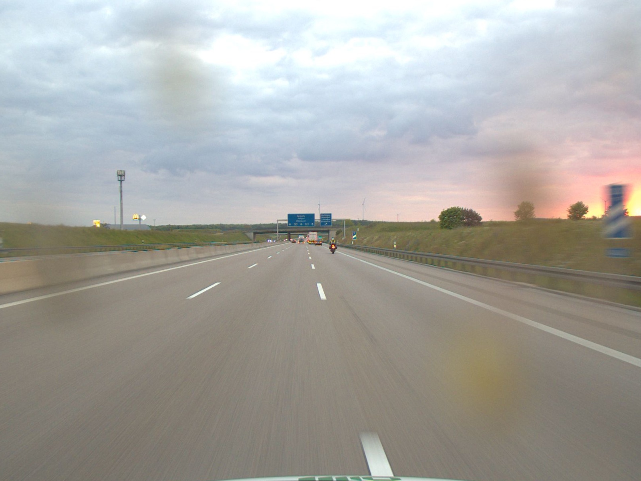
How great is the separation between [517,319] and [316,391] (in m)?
7.52

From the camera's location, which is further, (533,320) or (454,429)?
(533,320)

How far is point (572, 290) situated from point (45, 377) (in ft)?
55.1

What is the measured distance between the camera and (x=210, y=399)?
247 inches

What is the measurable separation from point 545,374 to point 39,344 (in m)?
6.94

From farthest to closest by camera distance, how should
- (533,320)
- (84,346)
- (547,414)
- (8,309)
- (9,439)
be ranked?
(8,309) → (533,320) → (84,346) → (547,414) → (9,439)

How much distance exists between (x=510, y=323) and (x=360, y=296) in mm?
6071

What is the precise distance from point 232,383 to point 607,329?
766cm

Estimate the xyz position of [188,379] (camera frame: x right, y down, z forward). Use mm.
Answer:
(-1453, 1459, 7120)

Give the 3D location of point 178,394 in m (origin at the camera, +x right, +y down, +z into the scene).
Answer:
(-1.42, 1.46, 6.46)

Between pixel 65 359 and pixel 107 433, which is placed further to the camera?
pixel 65 359

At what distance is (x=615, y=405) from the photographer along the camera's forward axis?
6153 millimetres

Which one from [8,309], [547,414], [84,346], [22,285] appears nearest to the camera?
[547,414]

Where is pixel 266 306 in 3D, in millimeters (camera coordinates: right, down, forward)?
(-1237, 1445, 14868)

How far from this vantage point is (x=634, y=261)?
21.3 metres

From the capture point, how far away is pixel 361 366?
7944mm

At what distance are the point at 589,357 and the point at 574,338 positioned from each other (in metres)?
1.66

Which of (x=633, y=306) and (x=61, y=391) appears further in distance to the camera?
(x=633, y=306)

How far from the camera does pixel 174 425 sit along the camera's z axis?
5439 millimetres

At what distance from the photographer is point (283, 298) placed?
16.8 meters

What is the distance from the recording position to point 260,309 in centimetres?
1430

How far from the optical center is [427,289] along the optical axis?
20482mm

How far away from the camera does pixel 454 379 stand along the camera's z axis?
724 cm
